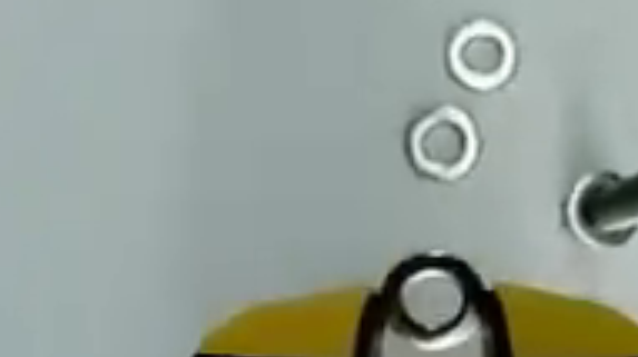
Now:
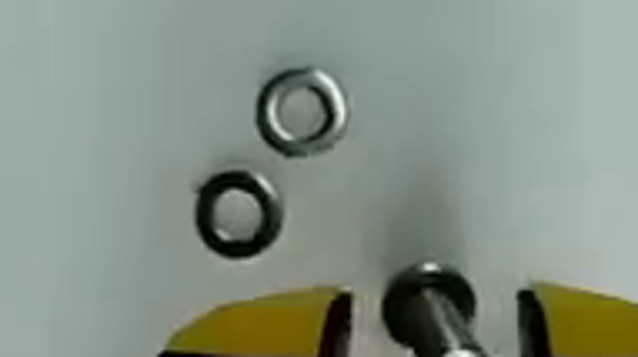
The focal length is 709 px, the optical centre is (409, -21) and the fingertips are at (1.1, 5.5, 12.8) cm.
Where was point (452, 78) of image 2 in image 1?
[591, 19]
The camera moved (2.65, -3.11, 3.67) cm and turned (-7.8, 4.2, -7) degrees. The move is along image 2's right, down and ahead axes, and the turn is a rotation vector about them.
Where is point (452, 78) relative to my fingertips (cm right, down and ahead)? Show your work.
Same point in image 1: (591, 19)
Lens distortion: small
Without the rotation = (591, 19) rotated by (7.8, -4.2, 7) degrees = (536, -59)
Shift in y = -59 - 78 = -137 px
Pixels from centre = -59 - (-21) = -38 px
Depth = (focal length × move down - pixels from centre × move ahead) / shift = (709 × (-3.11) - (-38) × 3.67) / (-137) = (-2204.99 - (-139.46)) / (-137) = -2065.53 / (-137) = 15.1 cm
Right of the camera = (x - centre x) × depth / focal length = (452 - 409) × 15.1 / 709 = 0.9 cm
Down from the camera = (y - centre y) × depth / focal length = (78 - (-21)) × 15.1 / 709 = 2.1 cm
From the fingertips = (right, down, depth) - fingertips = (0.9, 2.1, 15.1) - (1.1, 5.5, 12.8) = (-0.2, -3.4, 2.3) cm
Between the fingers? no
